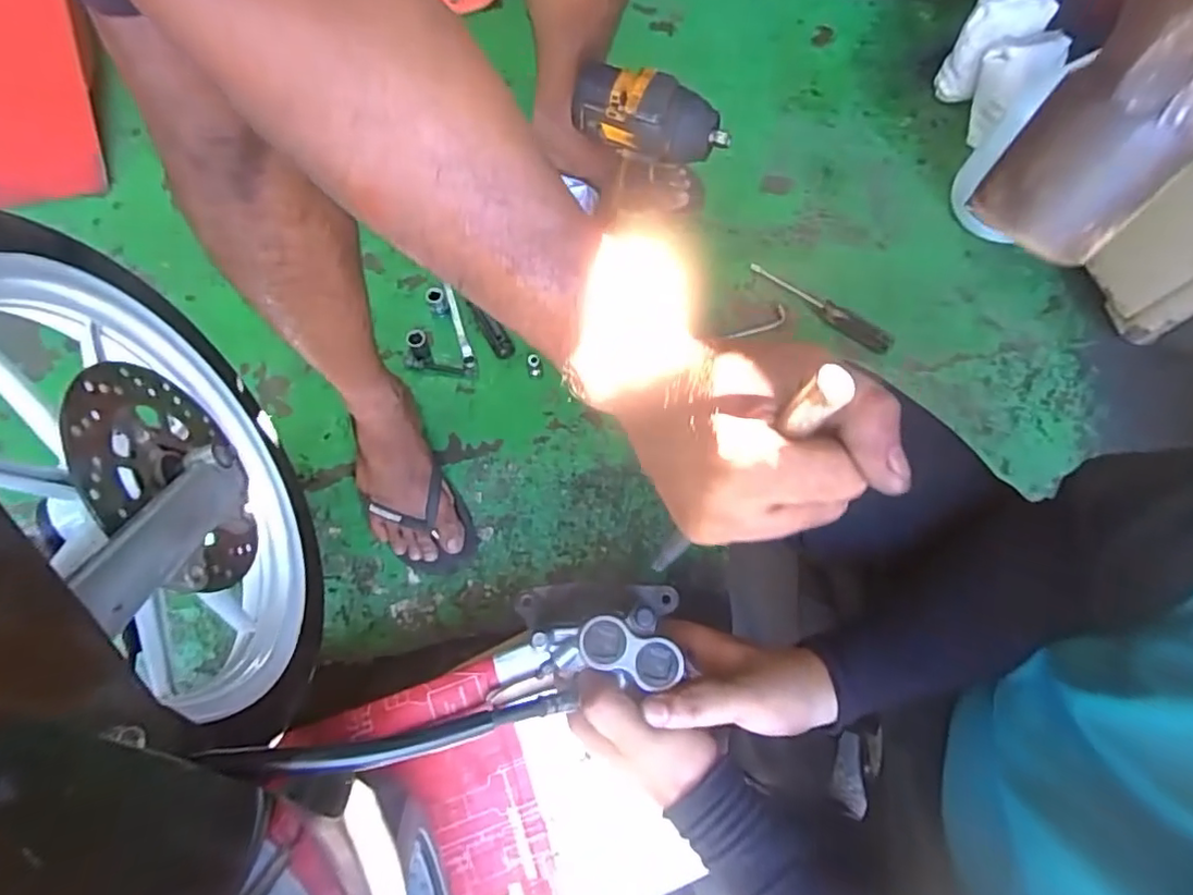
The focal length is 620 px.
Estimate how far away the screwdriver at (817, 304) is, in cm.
88.7
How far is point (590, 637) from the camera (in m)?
0.377
